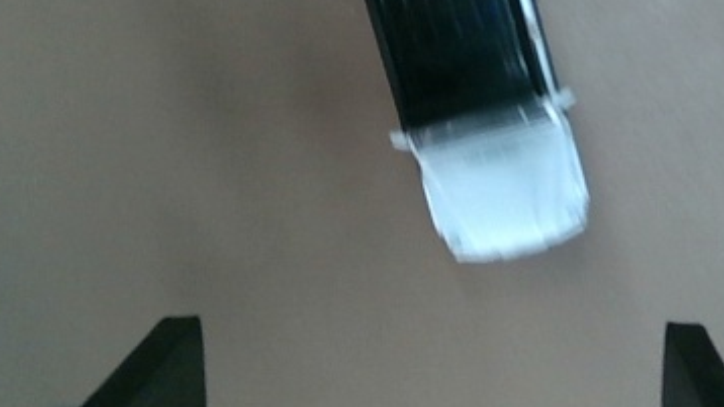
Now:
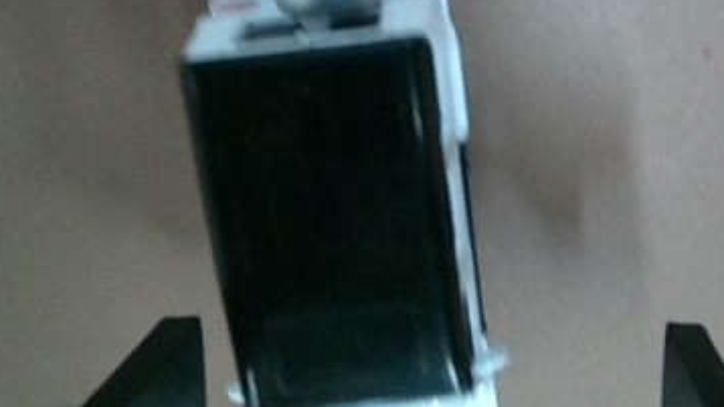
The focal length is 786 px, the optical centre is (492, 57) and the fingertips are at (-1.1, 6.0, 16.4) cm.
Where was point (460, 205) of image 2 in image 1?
out of view
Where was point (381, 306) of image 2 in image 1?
[478, 44]
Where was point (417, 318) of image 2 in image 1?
[502, 50]
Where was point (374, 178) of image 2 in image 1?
out of view
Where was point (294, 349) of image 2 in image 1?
[427, 77]
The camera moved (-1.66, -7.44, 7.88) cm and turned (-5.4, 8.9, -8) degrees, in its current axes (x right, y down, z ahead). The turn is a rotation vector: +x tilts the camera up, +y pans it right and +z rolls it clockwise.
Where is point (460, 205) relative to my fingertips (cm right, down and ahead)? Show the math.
In image 1: out of view, so can't triangulate
Estimated depth ~ 15.5 cm
Right of the camera = (x - centre x) * depth / focal length = (460 - 492) * 15.5 / 786 = -0.6 cm
Down from the camera = (y - centre y) * depth / focal length = (205 - 57) * 15.5 / 786 = 2.9 cm
From the fingertips = (right, down, depth) - fingertips = (-0.6, 2.9, 15.5) - (-1.1, 6.0, 16.4) = (0.5, -3.1, -0.9) cm
Would closing now pinch that exact spot? no
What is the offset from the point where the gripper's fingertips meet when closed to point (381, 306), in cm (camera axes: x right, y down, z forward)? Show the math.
In image 1: (478, 44)
Lens distortion: small
With the camera's turn undone = (478, 44) rotated by (5.4, -8.9, 8) degrees = (362, -42)
Shift in y = -42 - 306 = -348 px
Pixels from centre = -42 - 57 = -99 px
Depth = (focal length * move down - pixels from centre * move ahead) / shift = (786 * (-7.44) - (-99) * 7.88) / (-348) = (-5847.84 - (-780.12)) / (-348) = -5067.72 / (-348) = 14.6 cm
Right of the camera = (x - centre x) * depth / focal length = (381 - 492) * 14.6 / 786 = -2.1 cm
Down from the camera = (y - centre y) * depth / focal length = (306 - 57) * 14.6 / 786 = 4.6 cm
From the fingertips = (right, down, depth) - fingertips = (-2.1, 4.6, 14.6) - (-1.1, 6.0, 16.4) = (-1.0, -1.4, -1.8) cm
Would closing now pinch that exact spot? maybe
